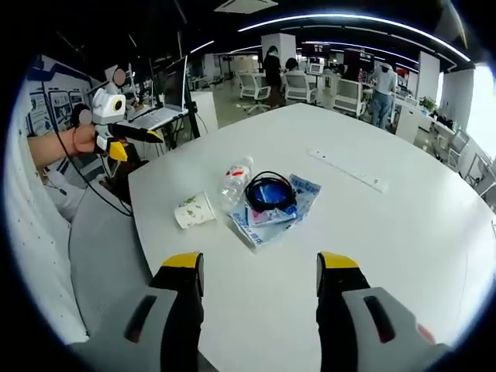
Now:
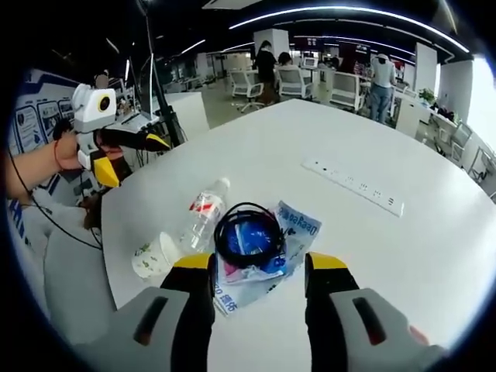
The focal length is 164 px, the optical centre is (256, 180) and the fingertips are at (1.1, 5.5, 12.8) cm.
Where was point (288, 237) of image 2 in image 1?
[297, 196]
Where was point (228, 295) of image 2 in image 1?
[255, 234]
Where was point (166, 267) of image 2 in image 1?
[209, 214]
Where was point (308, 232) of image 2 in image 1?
[311, 193]
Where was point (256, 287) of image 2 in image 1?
[277, 227]
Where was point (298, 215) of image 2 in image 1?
[304, 182]
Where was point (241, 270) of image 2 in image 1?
[267, 211]
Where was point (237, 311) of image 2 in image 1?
[262, 245]
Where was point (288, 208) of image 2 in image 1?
[297, 178]
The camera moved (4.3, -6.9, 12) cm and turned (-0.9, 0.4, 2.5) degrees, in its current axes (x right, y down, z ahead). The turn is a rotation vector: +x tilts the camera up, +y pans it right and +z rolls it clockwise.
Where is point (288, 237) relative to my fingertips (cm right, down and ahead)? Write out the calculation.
In image 1: (297, 196)
Lens distortion: too large to triangulate
Estimated depth ≈ 27.0 cm
Right of the camera ≈ 5.5 cm
Down from the camera ≈ 10.0 cm
From the fingertips = (right, down, depth) - fingertips = (5.5, 10.0, 27.0) - (1.1, 5.5, 12.8) = (4.4, 4.5, 14.2) cm
Between the fingers? no
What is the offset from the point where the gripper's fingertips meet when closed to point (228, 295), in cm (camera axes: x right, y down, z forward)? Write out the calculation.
In image 1: (255, 234)
Lens distortion: too large to triangulate
Estimated depth ≈ 19.6 cm
Right of the camera ≈ -4.2 cm
Down from the camera ≈ 17.2 cm
From the fingertips = (right, down, depth) - fingertips = (-4.2, 17.2, 19.6) - (1.1, 5.5, 12.8) = (-5.3, 11.7, 6.8) cm
Between the fingers? no
